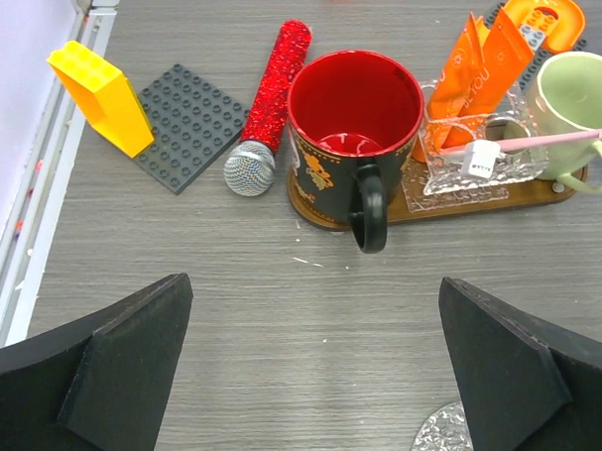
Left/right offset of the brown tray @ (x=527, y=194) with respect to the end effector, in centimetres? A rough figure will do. 21 to the right
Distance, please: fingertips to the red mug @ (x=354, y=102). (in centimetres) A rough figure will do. 28
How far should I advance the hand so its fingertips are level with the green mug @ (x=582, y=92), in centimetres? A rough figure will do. 28
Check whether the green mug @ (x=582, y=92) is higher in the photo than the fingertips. Yes
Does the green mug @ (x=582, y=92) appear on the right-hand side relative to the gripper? Yes
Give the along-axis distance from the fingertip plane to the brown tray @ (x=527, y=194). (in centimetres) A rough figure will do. 22
